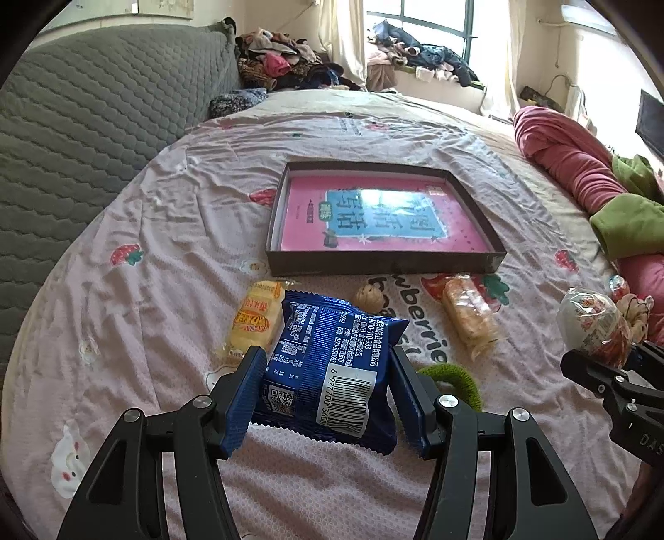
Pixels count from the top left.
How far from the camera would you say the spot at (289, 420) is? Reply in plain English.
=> Roughly 101 mm.
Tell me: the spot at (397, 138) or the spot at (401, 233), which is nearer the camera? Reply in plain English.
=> The spot at (401, 233) sits closer.
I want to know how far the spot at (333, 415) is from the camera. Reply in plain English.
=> 97 mm from the camera.
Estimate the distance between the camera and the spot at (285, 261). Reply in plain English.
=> 276 mm or so.
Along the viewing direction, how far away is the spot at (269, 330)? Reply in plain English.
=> The spot at (269, 330) sits about 216 mm away.
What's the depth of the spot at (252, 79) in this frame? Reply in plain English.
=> 1187 mm, roughly.
